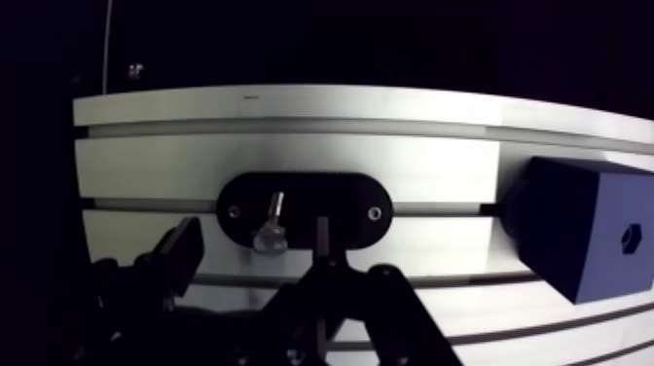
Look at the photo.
Q1. What's the range from the camera to the blue block at pixel x=574, y=229 in mm?
A1. 171

Q2. Guess how far point x=577, y=54 is from the lens. (Unit: mm)
A2. 207

Q3. What's the camera's distance to point x=85, y=160 in mm?
A3. 218

Q4. Looking at this photo, is point x=337, y=260 or point x=352, y=127 farther from where the picture was taken?
A4. point x=352, y=127

Q5. So how far is point x=85, y=160 from the blue block at pixel x=574, y=229 in mm?
A5. 309

Q6. How far is point x=481, y=218 from where the picture was taken in mm?
A6. 227

Q7. Along the viewing direction, how far away is point x=129, y=218 in mm?
A7. 227

Q8. Tell me the distance between point x=337, y=260 and point x=129, y=218. (Unit: mm)
A8. 163

